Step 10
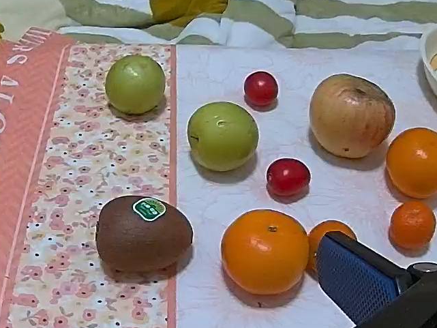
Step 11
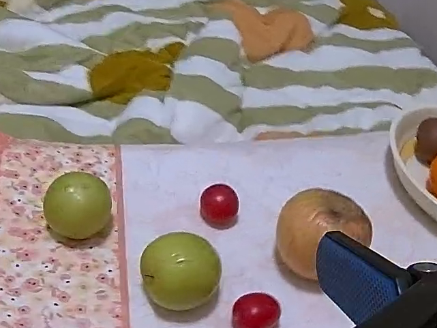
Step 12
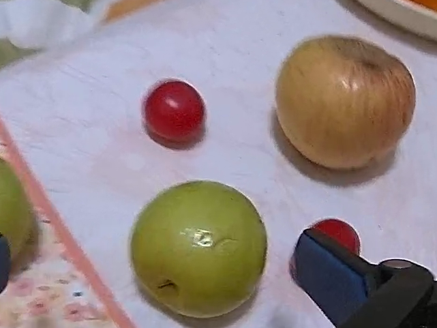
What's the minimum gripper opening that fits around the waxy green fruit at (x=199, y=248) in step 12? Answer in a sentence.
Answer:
The waxy green fruit at (x=199, y=248) in step 12 measures 2.1 inches across.
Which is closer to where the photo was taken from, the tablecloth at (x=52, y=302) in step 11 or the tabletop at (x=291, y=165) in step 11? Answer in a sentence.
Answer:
Comparing the tablecloth at (x=52, y=302) in step 11 with the tabletop at (x=291, y=165) in step 11, the nearer to the camera is the tablecloth.
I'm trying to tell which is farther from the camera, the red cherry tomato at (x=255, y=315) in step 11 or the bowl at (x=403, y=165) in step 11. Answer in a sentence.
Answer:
Looking at the red cherry tomato at (x=255, y=315) in step 11 and the bowl at (x=403, y=165) in step 11, the one further back is the bowl.
